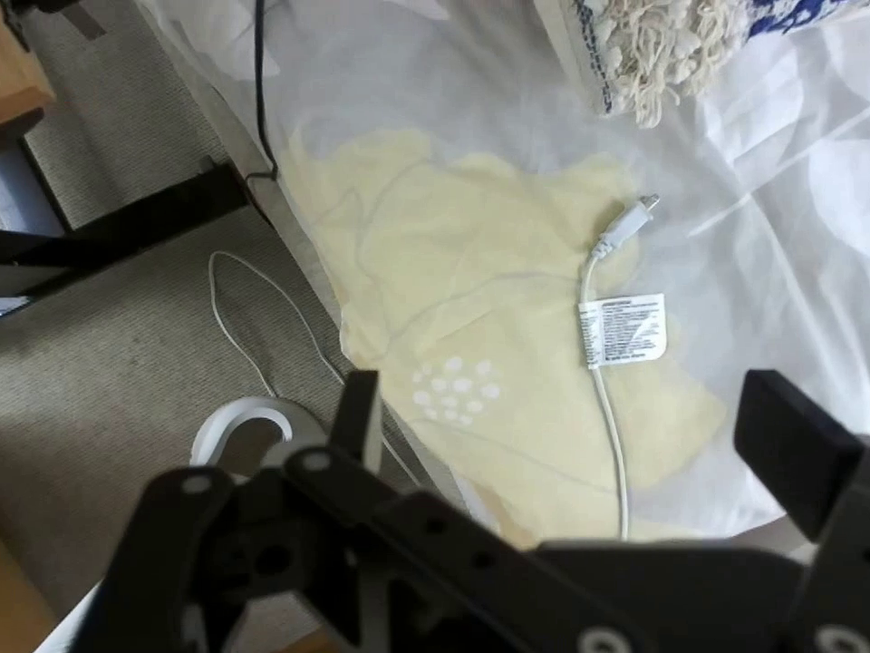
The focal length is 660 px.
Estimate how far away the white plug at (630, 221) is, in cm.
52.7
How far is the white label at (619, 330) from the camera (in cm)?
54.7
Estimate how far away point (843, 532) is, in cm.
8.9
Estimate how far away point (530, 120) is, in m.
0.51
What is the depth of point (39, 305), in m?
1.18
